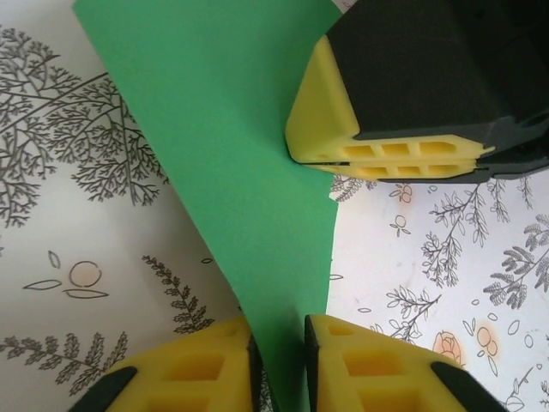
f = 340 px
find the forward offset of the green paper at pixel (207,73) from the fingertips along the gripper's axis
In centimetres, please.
5.8
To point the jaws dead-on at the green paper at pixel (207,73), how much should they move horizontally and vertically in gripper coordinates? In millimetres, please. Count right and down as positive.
[-27, -63]
